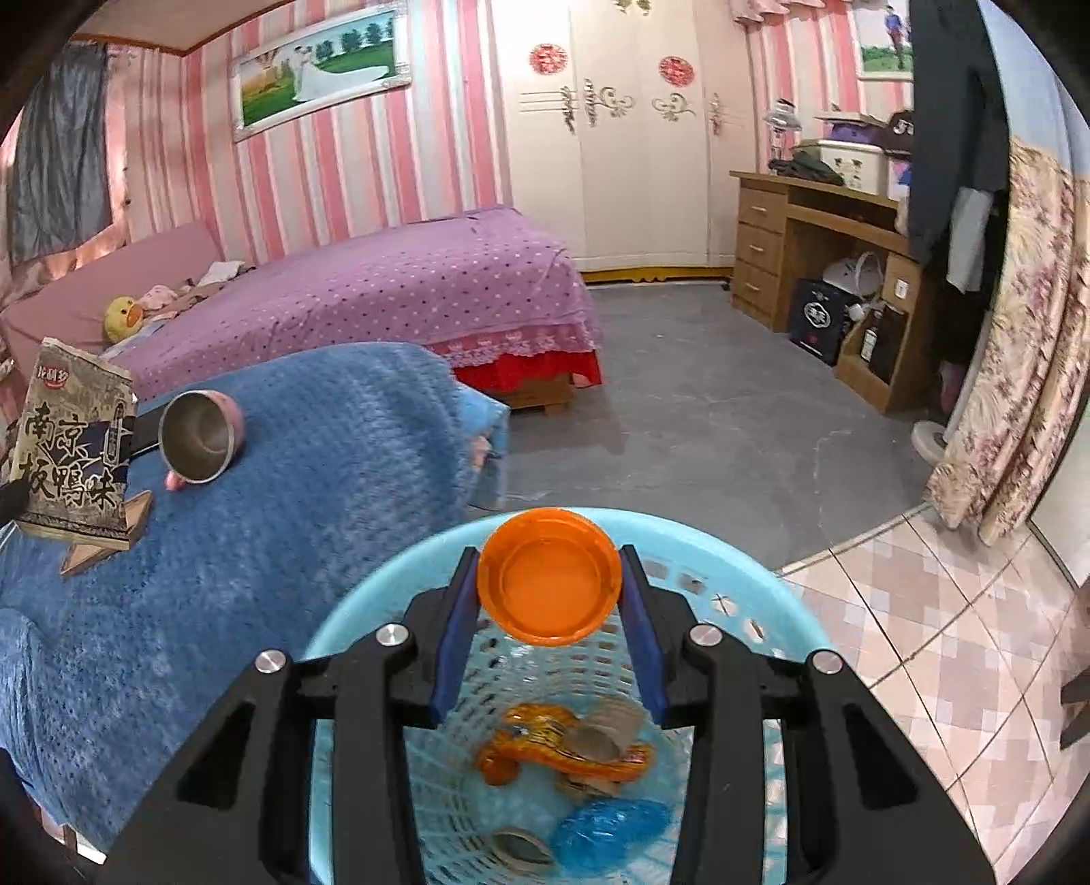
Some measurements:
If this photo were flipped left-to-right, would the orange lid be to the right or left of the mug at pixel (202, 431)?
Left
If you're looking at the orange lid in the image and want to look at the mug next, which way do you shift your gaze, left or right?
Left
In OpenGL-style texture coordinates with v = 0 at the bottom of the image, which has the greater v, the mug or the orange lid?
The mug
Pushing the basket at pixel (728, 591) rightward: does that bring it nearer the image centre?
No
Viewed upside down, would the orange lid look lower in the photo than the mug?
No
